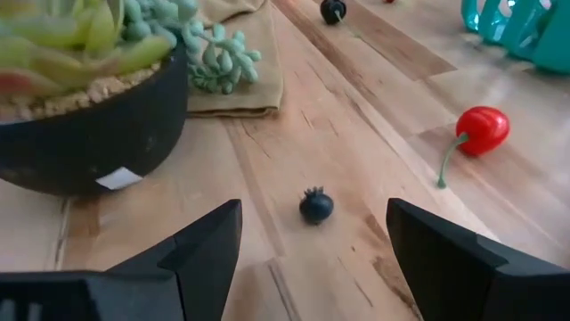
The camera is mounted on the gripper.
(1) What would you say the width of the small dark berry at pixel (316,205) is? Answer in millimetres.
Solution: 15mm
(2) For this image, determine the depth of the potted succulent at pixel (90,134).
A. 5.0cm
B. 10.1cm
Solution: B.
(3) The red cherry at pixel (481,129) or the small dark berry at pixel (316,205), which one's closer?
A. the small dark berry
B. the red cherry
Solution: A.
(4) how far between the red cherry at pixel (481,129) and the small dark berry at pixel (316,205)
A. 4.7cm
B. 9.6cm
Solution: B.
